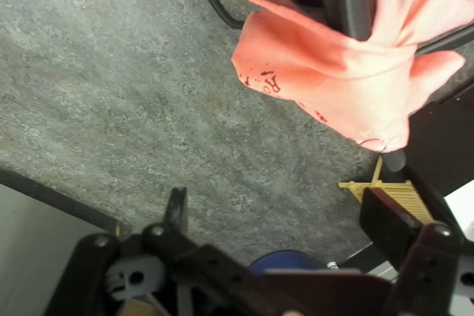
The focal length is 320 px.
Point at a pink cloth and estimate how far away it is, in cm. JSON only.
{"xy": [322, 66], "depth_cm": 29.2}
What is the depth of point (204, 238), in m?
1.87
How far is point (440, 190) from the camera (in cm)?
130.3
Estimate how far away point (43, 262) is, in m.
1.22
